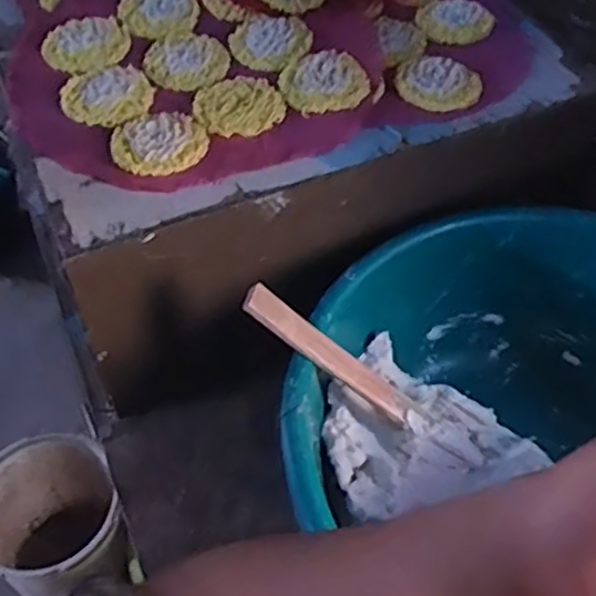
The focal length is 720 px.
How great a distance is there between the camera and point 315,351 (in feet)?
1.826

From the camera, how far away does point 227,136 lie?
0.607 m

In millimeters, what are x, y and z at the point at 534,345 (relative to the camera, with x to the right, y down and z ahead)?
(246, 49, 745)

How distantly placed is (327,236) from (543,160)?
23.1 cm

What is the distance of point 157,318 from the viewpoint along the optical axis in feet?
2.091

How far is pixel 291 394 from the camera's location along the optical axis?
531 mm

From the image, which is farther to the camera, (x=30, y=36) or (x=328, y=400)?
(x=30, y=36)

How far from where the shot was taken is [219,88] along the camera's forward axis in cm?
63.9

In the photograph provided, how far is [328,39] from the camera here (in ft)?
2.216

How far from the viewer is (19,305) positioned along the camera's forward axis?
60.31 inches

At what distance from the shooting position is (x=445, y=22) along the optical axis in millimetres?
710

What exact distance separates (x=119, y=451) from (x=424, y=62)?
46.8 centimetres

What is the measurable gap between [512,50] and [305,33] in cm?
20.3

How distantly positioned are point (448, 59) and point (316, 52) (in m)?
0.126

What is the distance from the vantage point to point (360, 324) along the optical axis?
652mm

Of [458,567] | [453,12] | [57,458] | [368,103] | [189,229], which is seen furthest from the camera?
[57,458]

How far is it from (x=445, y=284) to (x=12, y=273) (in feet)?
4.480

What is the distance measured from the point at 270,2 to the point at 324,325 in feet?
1.123

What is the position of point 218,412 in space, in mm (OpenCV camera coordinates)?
(-74, 107, 681)

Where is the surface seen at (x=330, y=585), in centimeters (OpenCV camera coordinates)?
(1.4, 12.1, 30.9)

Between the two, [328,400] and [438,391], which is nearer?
[328,400]

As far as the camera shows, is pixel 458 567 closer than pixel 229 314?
Yes

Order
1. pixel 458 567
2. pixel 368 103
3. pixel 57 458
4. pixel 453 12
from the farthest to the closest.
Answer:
pixel 57 458 → pixel 453 12 → pixel 368 103 → pixel 458 567
